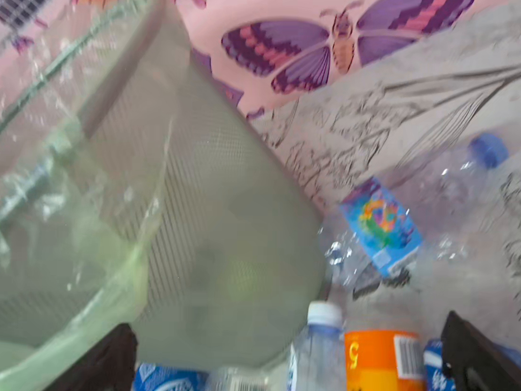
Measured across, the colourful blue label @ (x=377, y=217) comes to 5 centimeters.
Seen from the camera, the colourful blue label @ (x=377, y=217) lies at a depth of 29 centimeters.
